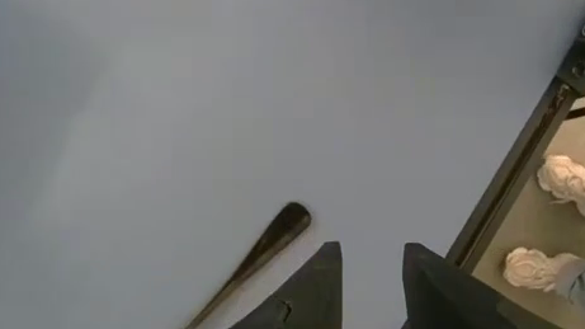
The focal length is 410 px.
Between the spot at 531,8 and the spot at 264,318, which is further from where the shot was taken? My answer is the spot at 531,8.
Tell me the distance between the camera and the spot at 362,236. The camera is 22.6 centimetres from the spot at 362,236.
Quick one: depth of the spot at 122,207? 22.2 centimetres or so.
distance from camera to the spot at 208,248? The spot at 208,248 sits about 22.4 centimetres away.
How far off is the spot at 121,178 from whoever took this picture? 22.1 centimetres or so.
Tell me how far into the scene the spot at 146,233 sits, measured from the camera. It's roughly 22.3 centimetres from the lens.
